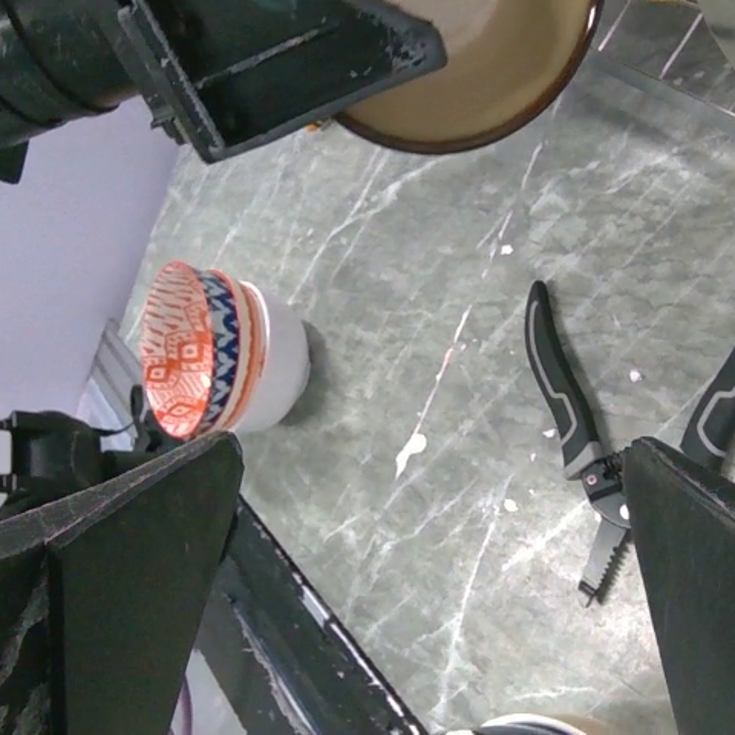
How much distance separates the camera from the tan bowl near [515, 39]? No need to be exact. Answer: 0.23 m
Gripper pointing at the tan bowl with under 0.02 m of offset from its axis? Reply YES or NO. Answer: NO
